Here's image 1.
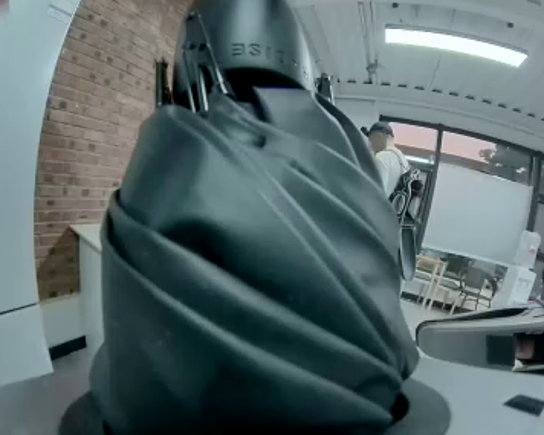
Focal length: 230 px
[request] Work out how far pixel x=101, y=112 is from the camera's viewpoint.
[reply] Approximately 0.944 m
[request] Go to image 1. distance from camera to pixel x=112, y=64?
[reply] Approximately 0.914 m
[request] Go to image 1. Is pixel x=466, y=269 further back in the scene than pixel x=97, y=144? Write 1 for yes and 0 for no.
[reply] 1
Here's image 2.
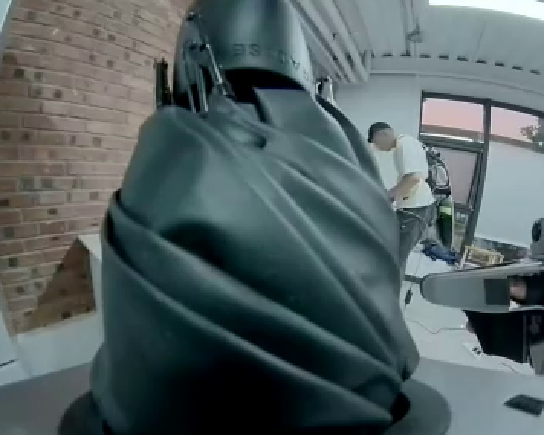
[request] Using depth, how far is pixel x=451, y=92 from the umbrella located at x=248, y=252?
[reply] Approximately 3.771 m
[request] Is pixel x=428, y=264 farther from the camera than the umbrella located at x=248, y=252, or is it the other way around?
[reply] Pixel x=428, y=264
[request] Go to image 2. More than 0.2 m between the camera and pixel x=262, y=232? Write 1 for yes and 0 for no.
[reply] 0
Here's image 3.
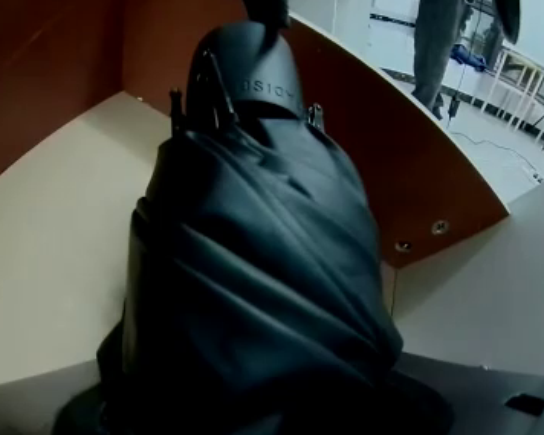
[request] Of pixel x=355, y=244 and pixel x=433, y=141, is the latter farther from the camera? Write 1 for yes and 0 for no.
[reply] 1
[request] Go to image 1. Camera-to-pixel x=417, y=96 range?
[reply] Approximately 2.877 m
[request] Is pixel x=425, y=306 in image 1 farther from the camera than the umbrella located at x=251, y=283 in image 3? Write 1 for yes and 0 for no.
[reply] 1
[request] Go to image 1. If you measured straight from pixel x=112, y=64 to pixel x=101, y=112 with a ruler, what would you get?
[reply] Approximately 0.260 m
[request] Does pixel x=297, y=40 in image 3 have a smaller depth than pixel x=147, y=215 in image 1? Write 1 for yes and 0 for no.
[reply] 0
